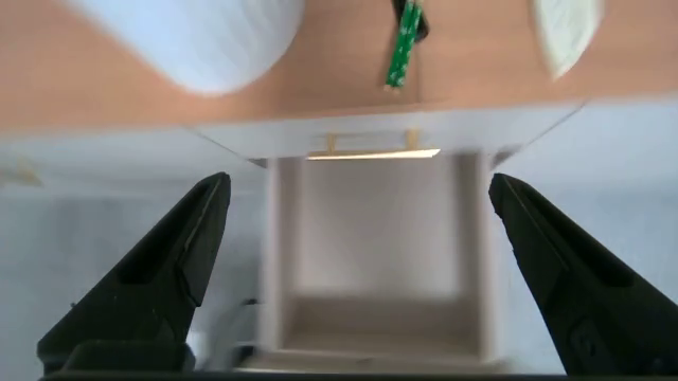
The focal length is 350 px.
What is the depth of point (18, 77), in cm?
33.4
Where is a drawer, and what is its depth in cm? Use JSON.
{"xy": [379, 279], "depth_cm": 63.6}
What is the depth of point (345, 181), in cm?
65.9
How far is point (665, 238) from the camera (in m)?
0.853
